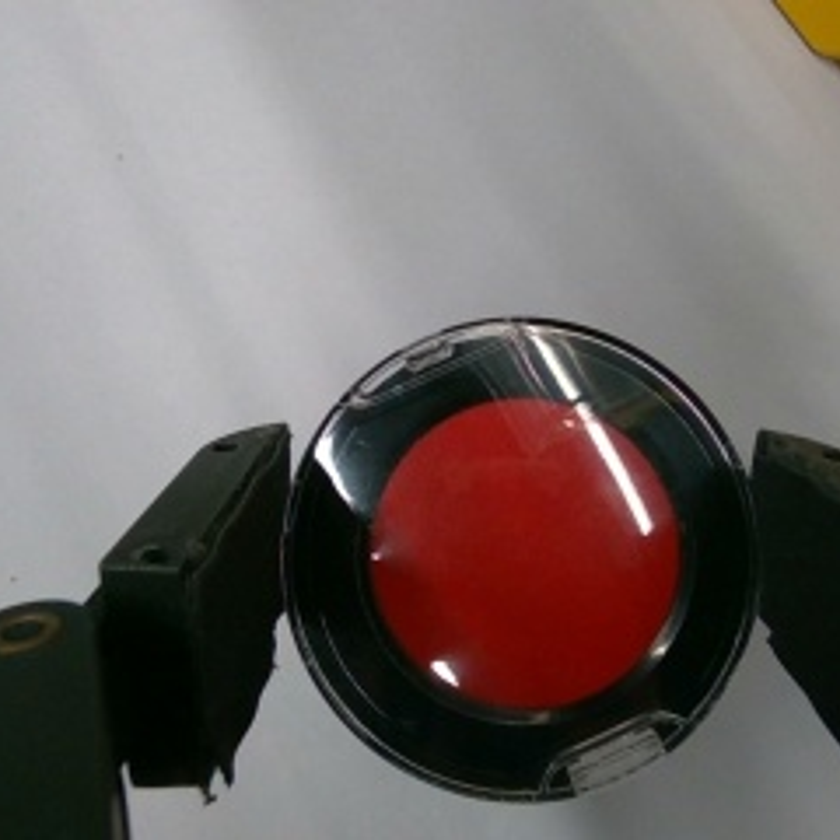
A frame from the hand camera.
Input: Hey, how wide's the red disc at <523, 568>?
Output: 1.3 inches.
